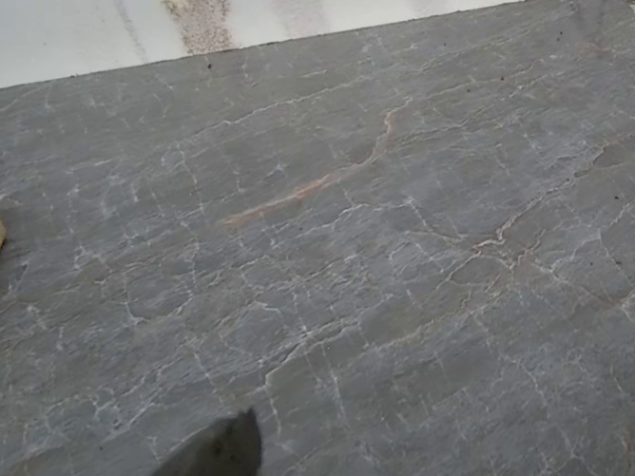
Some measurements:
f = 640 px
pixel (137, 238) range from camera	36 cm.
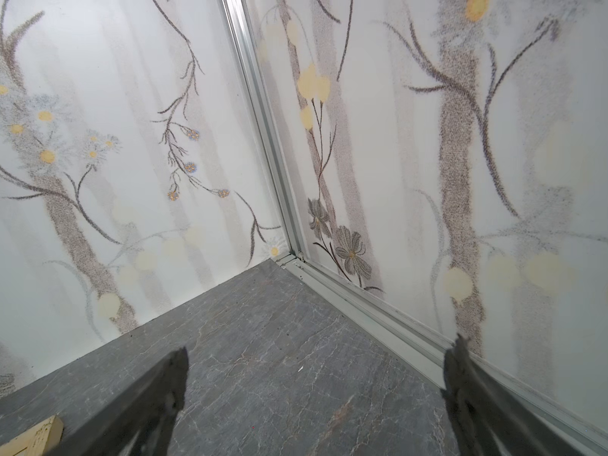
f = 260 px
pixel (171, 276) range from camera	56 cm.
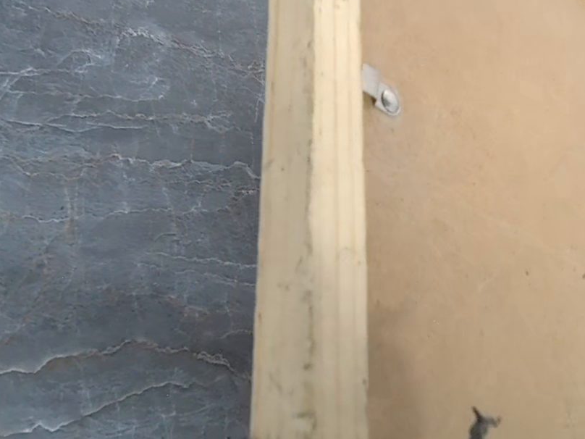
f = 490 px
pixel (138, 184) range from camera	23 cm.
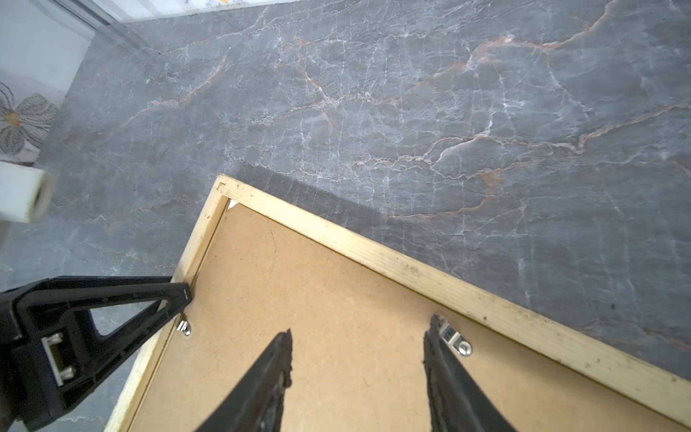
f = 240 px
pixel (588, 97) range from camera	14 cm.
